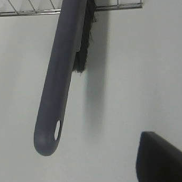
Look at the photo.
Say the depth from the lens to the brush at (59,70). 0.305 m.
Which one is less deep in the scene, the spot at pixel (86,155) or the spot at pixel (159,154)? The spot at pixel (159,154).
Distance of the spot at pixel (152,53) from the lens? 0.424 m.
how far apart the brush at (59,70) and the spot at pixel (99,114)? 0.135 m.
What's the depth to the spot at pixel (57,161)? 0.411 m.
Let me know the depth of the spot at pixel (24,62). 0.454 m.
